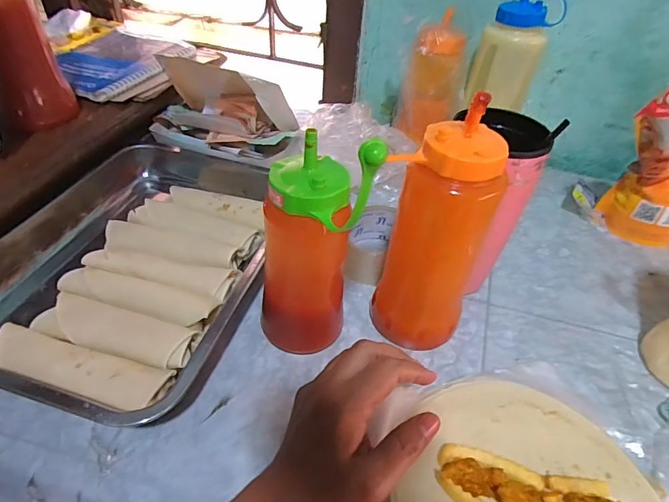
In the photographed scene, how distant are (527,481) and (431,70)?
49.8 centimetres

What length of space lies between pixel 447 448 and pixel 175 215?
36.3 cm

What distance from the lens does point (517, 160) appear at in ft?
1.160

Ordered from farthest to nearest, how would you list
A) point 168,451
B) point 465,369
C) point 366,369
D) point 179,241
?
point 179,241, point 465,369, point 168,451, point 366,369

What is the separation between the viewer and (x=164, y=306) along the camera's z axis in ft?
1.313

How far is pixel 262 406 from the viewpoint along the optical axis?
14.27 inches

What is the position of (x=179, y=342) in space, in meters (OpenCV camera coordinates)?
(-0.133, 0.078, 0.372)

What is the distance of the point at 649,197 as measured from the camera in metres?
0.521

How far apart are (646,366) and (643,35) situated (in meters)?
0.429

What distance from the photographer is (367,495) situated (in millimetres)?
245

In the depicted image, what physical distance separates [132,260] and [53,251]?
116 mm

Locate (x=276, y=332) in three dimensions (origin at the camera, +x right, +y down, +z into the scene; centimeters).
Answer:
(-5.4, 7.5, 39.8)

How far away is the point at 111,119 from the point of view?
0.533 m

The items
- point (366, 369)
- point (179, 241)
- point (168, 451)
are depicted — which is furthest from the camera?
point (179, 241)

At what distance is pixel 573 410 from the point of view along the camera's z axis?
366 millimetres

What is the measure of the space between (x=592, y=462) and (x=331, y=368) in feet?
0.721

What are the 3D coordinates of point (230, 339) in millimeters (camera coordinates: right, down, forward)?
(-100, 85, 416)

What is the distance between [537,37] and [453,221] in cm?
37.1

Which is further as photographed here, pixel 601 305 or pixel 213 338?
pixel 601 305

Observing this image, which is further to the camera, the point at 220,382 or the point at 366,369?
the point at 220,382

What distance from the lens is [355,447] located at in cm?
25.8

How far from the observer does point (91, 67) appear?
0.607 m

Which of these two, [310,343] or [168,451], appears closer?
[168,451]
